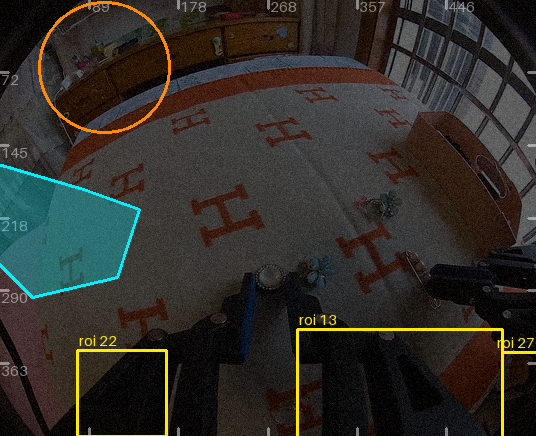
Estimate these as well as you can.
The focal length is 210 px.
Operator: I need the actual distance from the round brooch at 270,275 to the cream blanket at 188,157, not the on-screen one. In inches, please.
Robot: 5.5
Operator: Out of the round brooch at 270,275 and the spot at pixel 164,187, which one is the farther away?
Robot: spot at pixel 164,187
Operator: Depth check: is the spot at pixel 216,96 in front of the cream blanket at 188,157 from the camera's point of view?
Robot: no
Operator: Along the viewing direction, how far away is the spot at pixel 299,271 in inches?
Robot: 5.2
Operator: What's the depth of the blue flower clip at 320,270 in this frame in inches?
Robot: 4.8
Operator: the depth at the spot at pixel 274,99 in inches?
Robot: 9.1
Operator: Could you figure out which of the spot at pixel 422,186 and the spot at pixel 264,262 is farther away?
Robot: spot at pixel 422,186
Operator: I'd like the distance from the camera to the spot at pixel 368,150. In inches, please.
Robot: 7.3
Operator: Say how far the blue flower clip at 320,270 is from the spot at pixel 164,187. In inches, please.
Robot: 5.9
